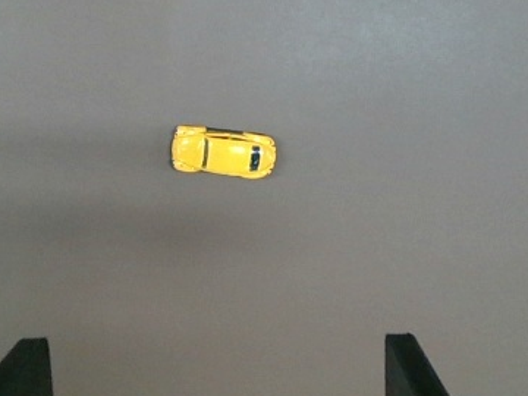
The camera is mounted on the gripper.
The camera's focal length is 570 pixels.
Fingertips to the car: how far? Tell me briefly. My estimate: 39.3 cm.
